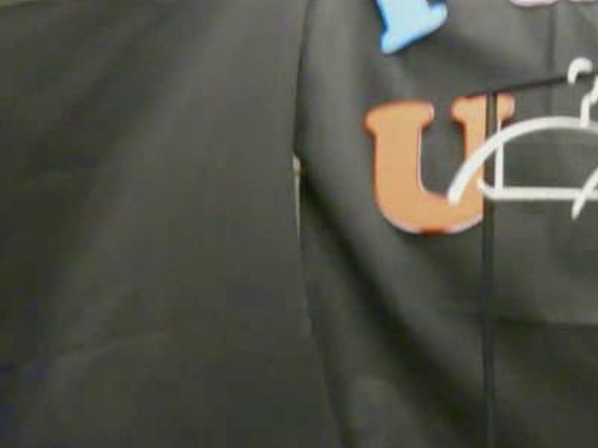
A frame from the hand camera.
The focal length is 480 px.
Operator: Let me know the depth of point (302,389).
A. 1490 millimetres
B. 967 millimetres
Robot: B
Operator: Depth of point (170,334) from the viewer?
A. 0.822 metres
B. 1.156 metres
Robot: A
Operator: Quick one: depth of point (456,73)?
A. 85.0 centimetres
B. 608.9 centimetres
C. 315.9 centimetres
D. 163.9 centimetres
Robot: A
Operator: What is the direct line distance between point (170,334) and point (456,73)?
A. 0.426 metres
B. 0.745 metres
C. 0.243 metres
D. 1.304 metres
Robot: B
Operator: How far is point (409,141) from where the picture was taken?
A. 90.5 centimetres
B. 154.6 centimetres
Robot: A
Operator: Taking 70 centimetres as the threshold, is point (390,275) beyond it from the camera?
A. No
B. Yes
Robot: B
